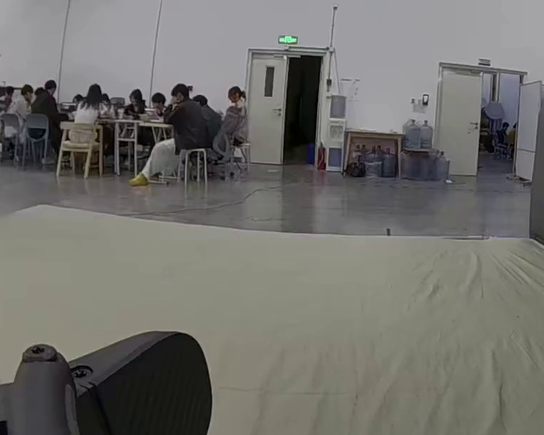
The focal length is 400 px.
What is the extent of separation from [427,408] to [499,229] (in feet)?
10.948

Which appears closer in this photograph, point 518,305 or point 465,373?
point 465,373

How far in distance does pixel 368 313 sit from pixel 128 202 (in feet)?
12.026

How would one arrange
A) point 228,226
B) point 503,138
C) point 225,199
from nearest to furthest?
point 228,226, point 225,199, point 503,138

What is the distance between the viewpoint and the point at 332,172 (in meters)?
6.715

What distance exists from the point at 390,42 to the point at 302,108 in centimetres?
209.3

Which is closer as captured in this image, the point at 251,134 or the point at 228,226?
the point at 228,226

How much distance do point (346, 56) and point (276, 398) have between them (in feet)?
23.152

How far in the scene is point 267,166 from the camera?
287.11 inches

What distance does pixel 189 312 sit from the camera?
31.91 inches

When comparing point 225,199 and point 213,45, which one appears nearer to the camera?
point 225,199

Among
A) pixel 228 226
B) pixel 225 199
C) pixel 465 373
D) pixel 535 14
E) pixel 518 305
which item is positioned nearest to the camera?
pixel 465 373

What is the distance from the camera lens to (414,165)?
6.190 meters

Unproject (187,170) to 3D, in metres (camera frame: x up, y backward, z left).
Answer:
(0.552, -5.178, 1.100)

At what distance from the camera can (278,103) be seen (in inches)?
286.35

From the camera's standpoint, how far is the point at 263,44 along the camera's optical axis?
7.013 meters

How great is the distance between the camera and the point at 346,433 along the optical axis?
1.557ft

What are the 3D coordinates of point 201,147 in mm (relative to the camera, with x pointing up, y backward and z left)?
(849, -5170, 929)

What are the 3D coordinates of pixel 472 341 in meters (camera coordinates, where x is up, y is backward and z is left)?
(-0.235, -0.643, -0.337)

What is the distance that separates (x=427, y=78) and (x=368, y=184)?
2.598 meters

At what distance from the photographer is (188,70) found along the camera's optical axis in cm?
737.9

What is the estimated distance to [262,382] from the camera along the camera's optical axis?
594mm

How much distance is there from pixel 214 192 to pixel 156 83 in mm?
3897
